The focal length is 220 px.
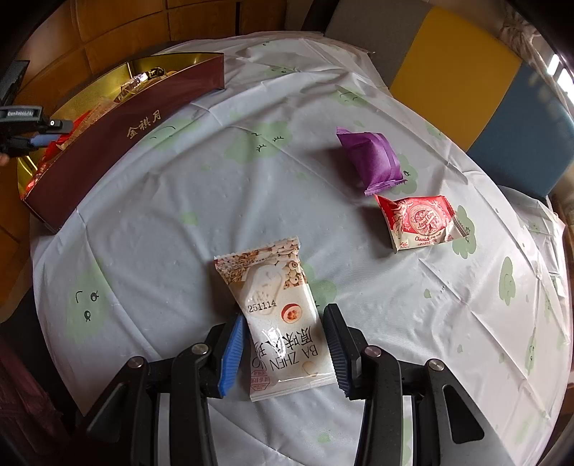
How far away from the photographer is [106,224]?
12.9cm

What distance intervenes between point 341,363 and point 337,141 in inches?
7.35

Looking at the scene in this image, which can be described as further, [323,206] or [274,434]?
[323,206]

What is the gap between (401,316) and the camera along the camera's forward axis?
129 mm

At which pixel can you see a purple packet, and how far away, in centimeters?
(369, 157), 15.0 centimeters

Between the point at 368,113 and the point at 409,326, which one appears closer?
the point at 409,326

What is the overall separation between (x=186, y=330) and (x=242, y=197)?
0.308 feet

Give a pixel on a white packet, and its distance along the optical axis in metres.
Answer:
(272, 297), 0.109 metres

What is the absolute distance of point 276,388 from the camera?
0.099m

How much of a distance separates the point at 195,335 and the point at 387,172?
17.5 cm

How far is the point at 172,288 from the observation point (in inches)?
4.64

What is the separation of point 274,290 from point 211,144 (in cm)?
14.1

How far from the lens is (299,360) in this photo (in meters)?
0.101

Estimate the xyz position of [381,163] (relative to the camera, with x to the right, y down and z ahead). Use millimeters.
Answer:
(74, -67, 149)

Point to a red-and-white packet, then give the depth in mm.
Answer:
(416, 222), 144 mm

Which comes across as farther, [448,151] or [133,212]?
[448,151]

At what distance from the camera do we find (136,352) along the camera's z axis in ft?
0.322

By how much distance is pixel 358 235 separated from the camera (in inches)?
5.88

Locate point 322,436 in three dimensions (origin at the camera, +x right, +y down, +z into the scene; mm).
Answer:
(21, 107, 93)

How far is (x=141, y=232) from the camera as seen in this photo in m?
0.129
